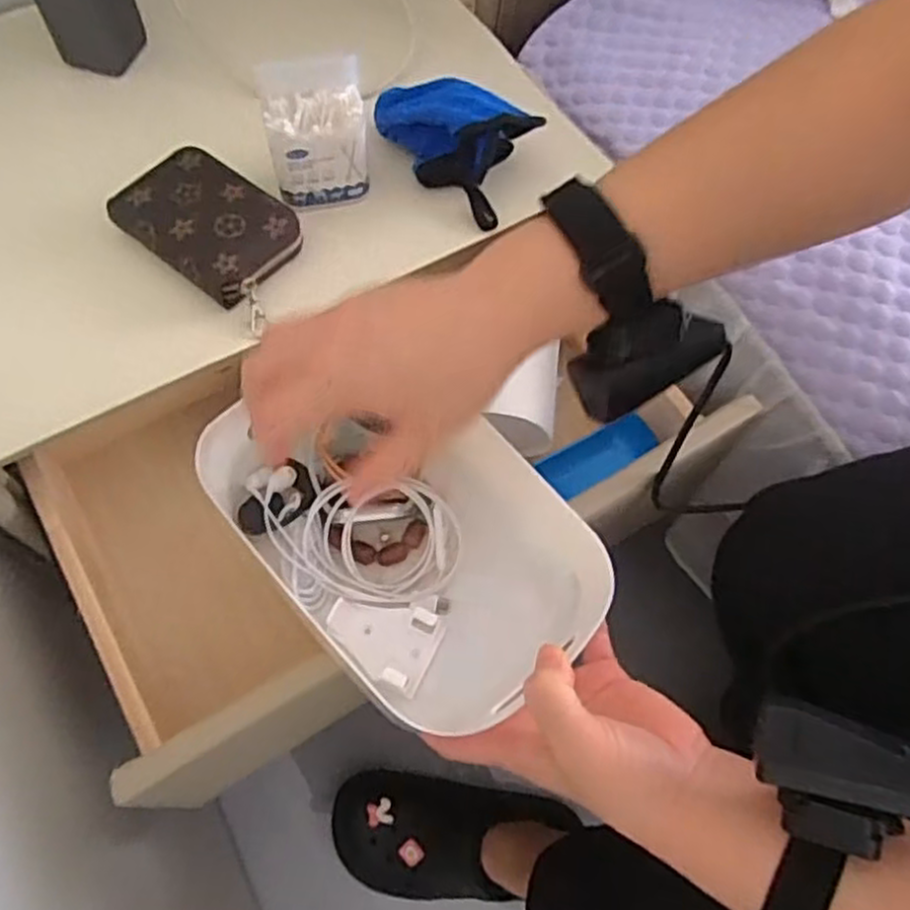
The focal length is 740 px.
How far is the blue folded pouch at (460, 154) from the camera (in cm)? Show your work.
Edges: (377, 98), (504, 160)
True size ≈ 10.0 cm
Apparent size = sqrt((504 - 377)^2 + (160 - 98)^2) = 141 px
Distance from the camera = focal length * true size / apparent size = 740 * 10.0 / 141 = 52.5 cm
